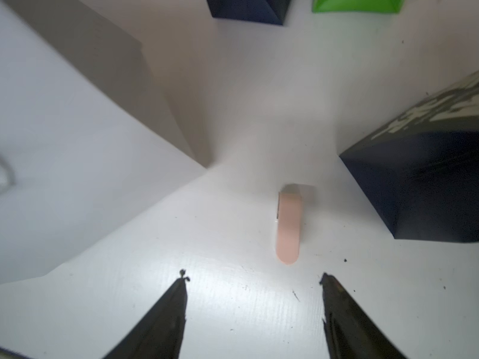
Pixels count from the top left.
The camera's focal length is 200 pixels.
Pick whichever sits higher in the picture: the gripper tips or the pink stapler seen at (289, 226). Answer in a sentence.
In the picture, the pink stapler seen at (289, 226) appears higher than the gripper tips.
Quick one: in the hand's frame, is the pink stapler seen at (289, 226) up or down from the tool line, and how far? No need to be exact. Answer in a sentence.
Shift 0.06 meters down.
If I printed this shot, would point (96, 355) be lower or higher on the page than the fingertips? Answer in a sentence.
In the shot, point (96, 355) appears lower than the fingertips.
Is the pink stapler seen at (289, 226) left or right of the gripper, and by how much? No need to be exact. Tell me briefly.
0.04 meters to the right or so.
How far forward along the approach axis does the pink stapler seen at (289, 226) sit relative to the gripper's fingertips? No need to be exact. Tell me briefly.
0.11 meters or so.
